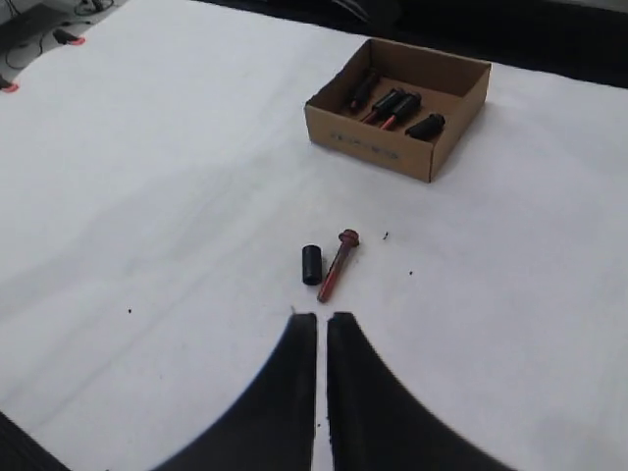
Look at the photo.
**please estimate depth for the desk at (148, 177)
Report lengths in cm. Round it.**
54 cm

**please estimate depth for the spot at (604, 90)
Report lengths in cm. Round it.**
55 cm

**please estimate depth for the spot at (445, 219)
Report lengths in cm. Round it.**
46 cm

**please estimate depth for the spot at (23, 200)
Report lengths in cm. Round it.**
53 cm

